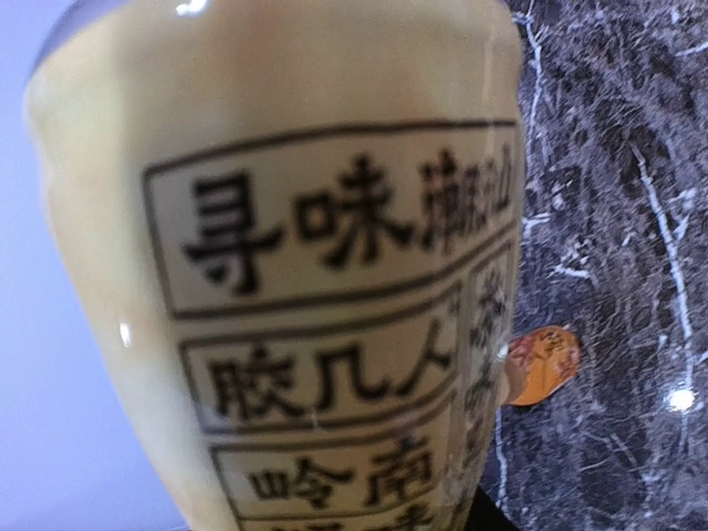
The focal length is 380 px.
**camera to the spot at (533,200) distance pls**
That's 36.1 cm.

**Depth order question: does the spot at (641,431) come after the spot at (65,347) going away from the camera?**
no

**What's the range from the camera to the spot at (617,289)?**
Depth: 28.4 cm.

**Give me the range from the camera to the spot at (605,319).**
About 29.5 cm from the camera.

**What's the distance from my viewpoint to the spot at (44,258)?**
That's 43.2 cm.

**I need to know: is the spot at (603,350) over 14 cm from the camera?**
yes

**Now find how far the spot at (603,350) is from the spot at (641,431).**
My estimate is 9.1 cm.

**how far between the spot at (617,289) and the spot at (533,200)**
My estimate is 12.9 cm.

